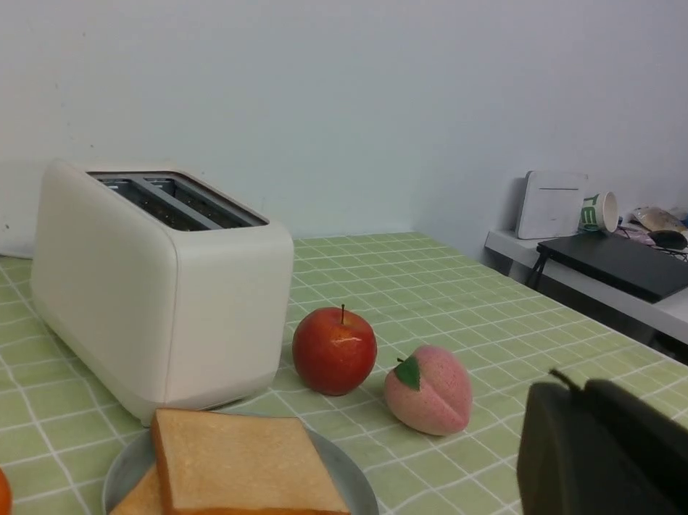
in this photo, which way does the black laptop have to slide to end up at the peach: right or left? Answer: left
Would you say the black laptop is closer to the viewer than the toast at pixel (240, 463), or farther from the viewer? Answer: farther
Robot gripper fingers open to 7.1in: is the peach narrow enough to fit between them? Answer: yes
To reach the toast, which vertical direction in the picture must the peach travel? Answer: down
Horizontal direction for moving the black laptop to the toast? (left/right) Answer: left
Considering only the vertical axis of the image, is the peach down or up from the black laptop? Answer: down
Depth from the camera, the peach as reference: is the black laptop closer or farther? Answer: farther
